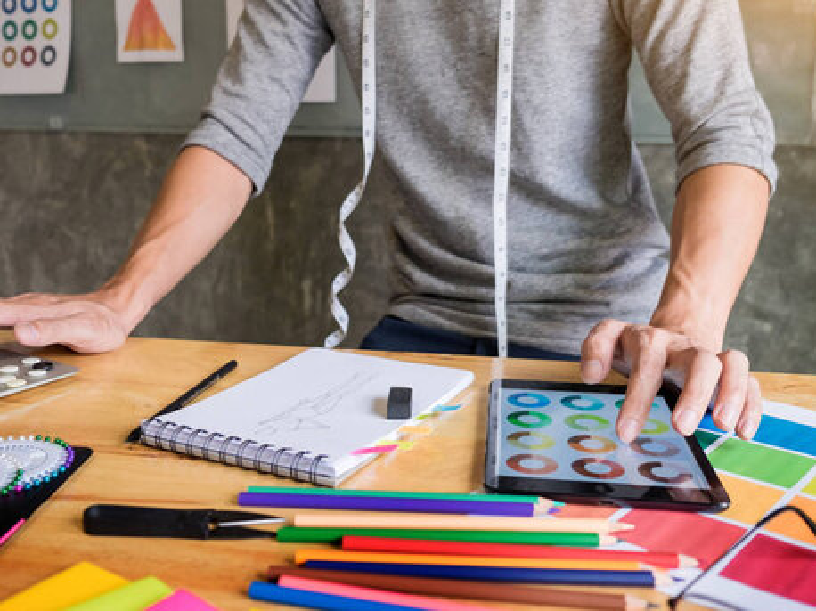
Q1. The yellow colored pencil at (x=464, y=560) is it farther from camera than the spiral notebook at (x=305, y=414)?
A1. nope

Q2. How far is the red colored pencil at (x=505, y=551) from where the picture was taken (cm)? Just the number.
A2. 53.4

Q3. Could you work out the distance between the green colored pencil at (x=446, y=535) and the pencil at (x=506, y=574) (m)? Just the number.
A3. 0.042

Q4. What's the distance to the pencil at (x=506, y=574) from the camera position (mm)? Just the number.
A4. 514

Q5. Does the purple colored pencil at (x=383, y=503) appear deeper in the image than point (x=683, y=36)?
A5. nope

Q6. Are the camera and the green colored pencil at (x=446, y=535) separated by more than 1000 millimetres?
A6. nope

